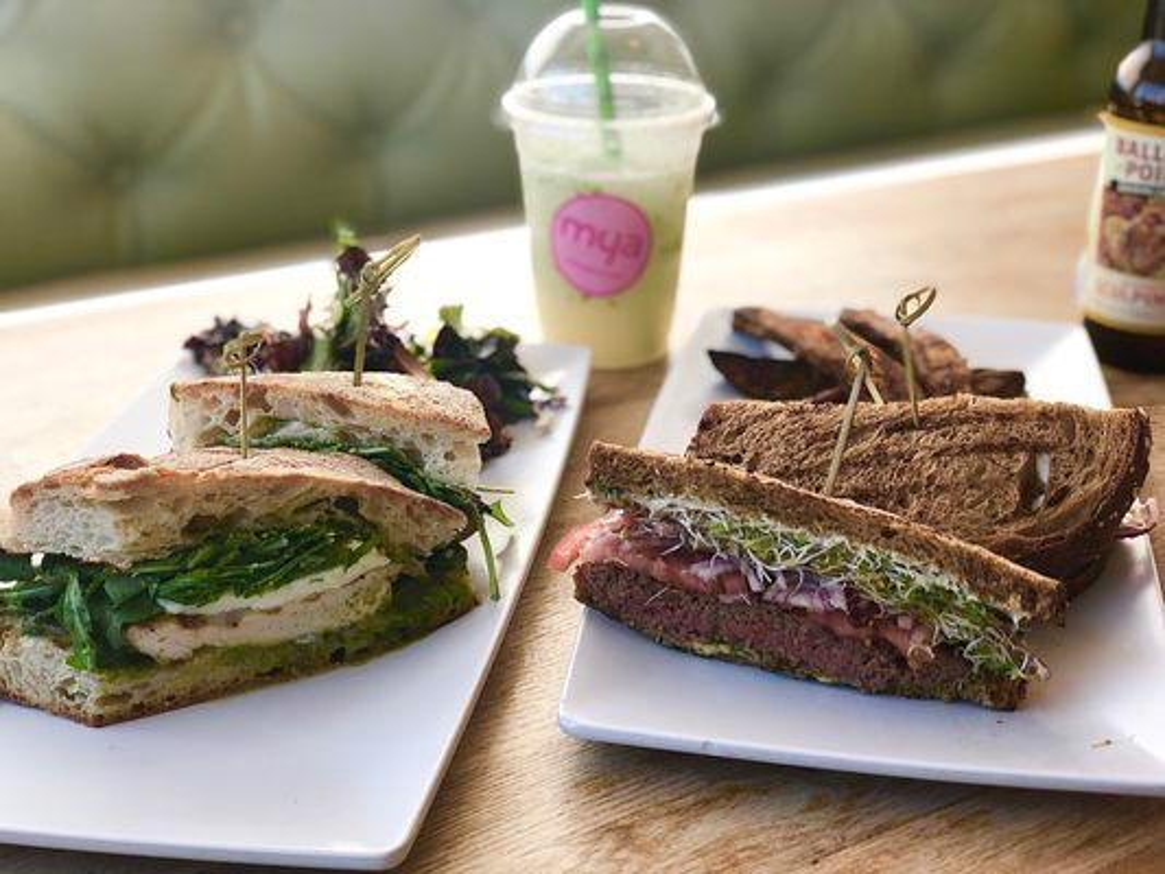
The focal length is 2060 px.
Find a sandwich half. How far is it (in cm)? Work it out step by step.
Position in the image: (801, 584)
Edge pixels: (573, 532), (1037, 658)
Apparent size = sqrt((1037 - 573)^2 + (658 - 532)^2) = 481 px
Real size: about 13.2 cm
Distance = focal length * real size / apparent size = 2060 * 13.2 / 481 = 56.5 cm
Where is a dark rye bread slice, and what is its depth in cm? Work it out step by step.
Position in the image: (818, 518)
Edge pixels: (591, 453), (1063, 593)
Apparent size = sqrt((1063 - 591)^2 + (593 - 453)^2) = 492 px
Real size: about 13.4 cm
Distance = focal length * real size / apparent size = 2060 * 13.4 / 492 = 56.1 cm
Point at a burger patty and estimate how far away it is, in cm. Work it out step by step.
Position in the image: (781, 641)
Edge pixels: (575, 588), (1021, 698)
Apparent size = sqrt((1021 - 575)^2 + (698 - 588)^2) = 459 px
Real size: about 12.6 cm
Distance = focal length * real size / apparent size = 2060 * 12.6 / 459 = 56.5 cm
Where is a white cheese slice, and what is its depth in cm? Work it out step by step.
Position in the image: (283, 591)
Edge pixels: (169, 612), (387, 562)
Apparent size = sqrt((387 - 169)^2 + (612 - 562)^2) = 224 px
Real size: about 6.3 cm
Distance = focal length * real size / apparent size = 2060 * 6.3 / 224 = 57.9 cm
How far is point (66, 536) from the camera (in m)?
0.56
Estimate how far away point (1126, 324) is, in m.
0.77
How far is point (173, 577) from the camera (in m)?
0.56
